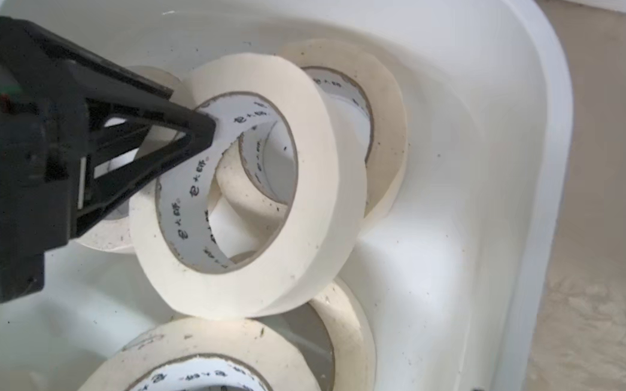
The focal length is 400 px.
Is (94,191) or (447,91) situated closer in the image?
(94,191)

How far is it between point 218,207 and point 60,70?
0.403ft

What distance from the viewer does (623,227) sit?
0.721ft

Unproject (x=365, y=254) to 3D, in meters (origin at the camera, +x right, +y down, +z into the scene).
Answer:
(0.033, 0.034, 0.250)

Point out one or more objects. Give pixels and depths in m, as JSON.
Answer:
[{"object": "flat-lying roll", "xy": [195, 342], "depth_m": 0.181}]

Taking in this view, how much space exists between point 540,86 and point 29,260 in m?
0.204

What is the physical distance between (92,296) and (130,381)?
0.460 ft

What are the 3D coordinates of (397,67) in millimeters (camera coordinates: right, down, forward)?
(56, -79, 262)

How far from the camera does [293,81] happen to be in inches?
6.96

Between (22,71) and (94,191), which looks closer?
(22,71)

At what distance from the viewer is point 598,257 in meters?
0.220

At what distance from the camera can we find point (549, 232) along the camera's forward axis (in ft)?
0.479

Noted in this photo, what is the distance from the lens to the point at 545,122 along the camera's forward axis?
15.7 centimetres

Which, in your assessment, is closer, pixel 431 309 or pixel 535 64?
pixel 535 64

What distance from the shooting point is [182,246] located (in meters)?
0.199

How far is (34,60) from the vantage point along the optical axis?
0.137 metres

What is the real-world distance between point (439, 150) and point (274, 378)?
15.9 centimetres

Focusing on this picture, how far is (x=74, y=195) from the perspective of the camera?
14.2cm
